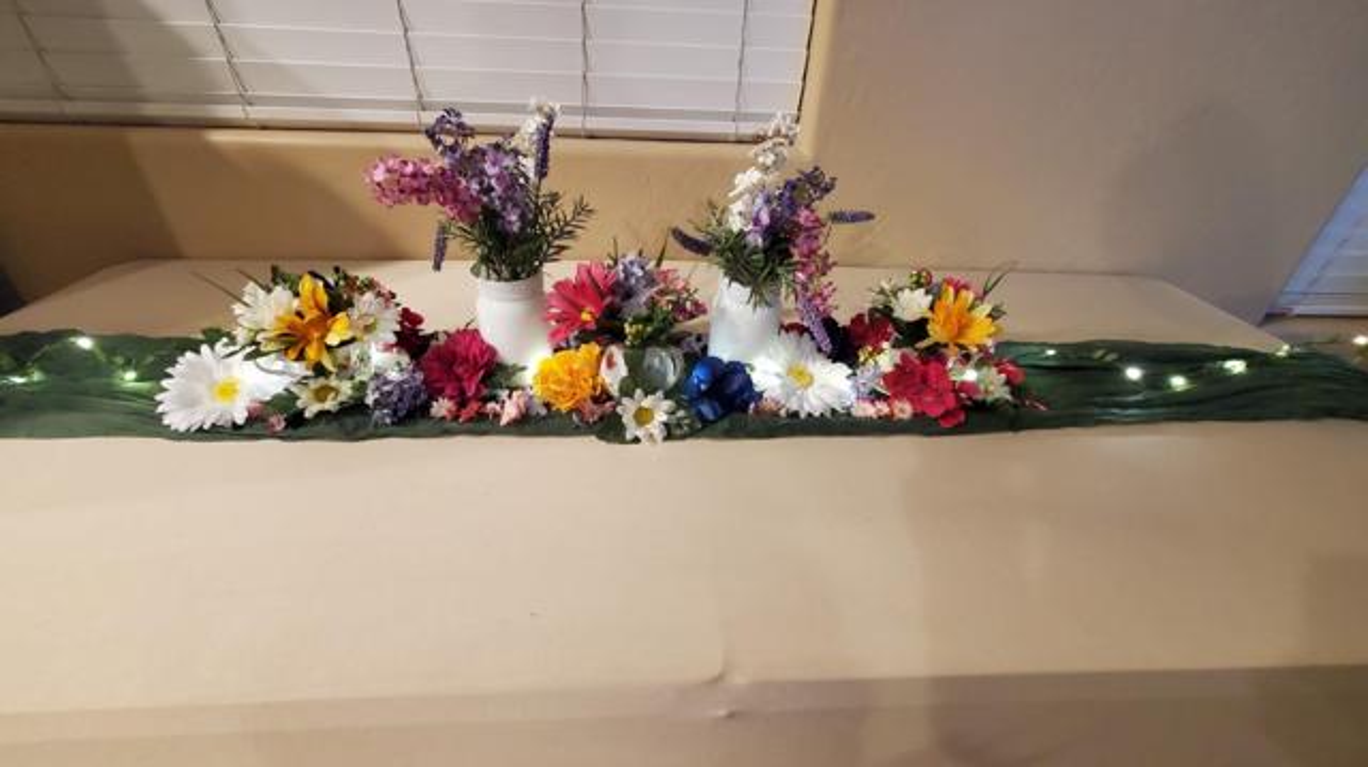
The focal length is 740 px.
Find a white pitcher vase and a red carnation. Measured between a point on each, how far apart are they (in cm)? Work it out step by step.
White pitcher vase: at (514, 321), depth ≈ 77.9 cm
Red carnation: at (924, 387), depth ≈ 82.4 cm
Difference in the image plane ≈ 45.4 cm
Depth difference = 82.4 - 77.9 = 4.5 cm
Distance = √(difference in the image plane² + depth difference²) = √(45.4² + 4.5²) = 45.6 cm
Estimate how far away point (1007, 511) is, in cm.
73.0
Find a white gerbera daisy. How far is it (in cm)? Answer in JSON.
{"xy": [214, 389], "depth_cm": 77.3}
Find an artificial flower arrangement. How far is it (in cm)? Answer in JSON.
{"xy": [593, 357], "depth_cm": 77.7}
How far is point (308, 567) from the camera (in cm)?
63.3
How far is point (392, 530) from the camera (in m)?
0.669
